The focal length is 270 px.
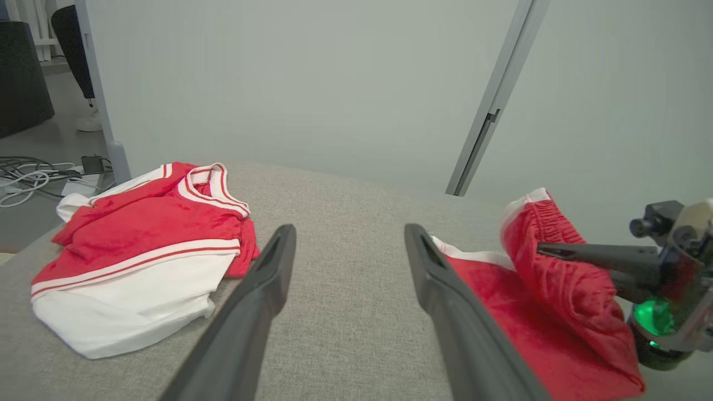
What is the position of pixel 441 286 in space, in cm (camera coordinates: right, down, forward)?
(2.3, 2.5, 7.4)

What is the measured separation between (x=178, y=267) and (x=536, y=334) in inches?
12.21

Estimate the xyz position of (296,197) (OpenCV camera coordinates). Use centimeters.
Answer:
(-8.1, 0.7, 38.7)

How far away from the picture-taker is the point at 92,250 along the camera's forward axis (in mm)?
233

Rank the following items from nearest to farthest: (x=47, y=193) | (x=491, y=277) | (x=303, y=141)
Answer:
(x=491, y=277), (x=303, y=141), (x=47, y=193)

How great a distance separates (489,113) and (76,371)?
2.725ft

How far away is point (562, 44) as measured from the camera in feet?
2.051

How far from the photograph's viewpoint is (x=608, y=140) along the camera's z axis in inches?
28.57

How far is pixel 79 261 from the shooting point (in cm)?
22.9

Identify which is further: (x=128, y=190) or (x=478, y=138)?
(x=478, y=138)

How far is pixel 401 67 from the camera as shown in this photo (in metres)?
0.654

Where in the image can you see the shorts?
(556, 312)

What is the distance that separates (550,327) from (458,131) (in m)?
0.573

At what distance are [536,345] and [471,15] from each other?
64.8 centimetres

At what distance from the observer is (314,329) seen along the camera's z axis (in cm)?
21.8

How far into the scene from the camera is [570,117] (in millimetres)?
704

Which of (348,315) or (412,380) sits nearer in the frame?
(412,380)

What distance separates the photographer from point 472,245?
1.147 ft
